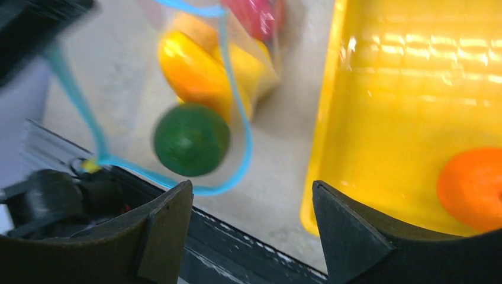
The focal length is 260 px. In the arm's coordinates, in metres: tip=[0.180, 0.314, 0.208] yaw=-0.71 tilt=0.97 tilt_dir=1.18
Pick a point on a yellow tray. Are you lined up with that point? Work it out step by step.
Yellow tray: at (410, 103)
Where the gripper would land if it went straight down: (315, 178)
Offset right in the image ≈ 0.106 m
Offset up in the image ≈ 0.082 m
Image right, in the arm's axes = (cos(yaw), sin(yaw)) = (cos(-0.71), sin(-0.71)) = (0.758, -0.652)
Image up, in the arm's axes = (-sin(yaw), cos(yaw)) = (0.652, 0.758)
Move = offset right × image right + offset up × image up = 0.106 × (0.758, -0.652) + 0.082 × (0.652, 0.758) = (0.134, -0.007) m
Target = tip + move = (0.180, 0.314) + (0.134, -0.007) = (0.314, 0.307) m
Length of the move = √(0.134² + (-0.007)²) = 0.134 m
Lined up (within 0.02 m)? 0.134 ≥ 0.02, so no
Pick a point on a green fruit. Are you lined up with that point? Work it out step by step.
Green fruit: at (192, 131)
Where the gripper would land if it went straight down: (315, 178)
Offset right in the image ≈ -0.061 m
Offset up in the image ≈ 0.040 m
Image right, in the arm's axes = (cos(yaw), sin(yaw)) = (cos(-0.71), sin(-0.71)) = (0.758, -0.652)
Image up, in the arm's axes = (-sin(yaw), cos(yaw)) = (0.652, 0.758)
Move = offset right × image right + offset up × image up = -0.061 × (0.758, -0.652) + 0.040 × (0.652, 0.758) = (-0.020, 0.070) m
Target = tip + move = (0.180, 0.314) + (-0.020, 0.070) = (0.160, 0.384) m
Length of the move = √((-0.020)² + 0.070²) = 0.073 m
Lined up (within 0.02 m)? 0.073 ≥ 0.02, so no
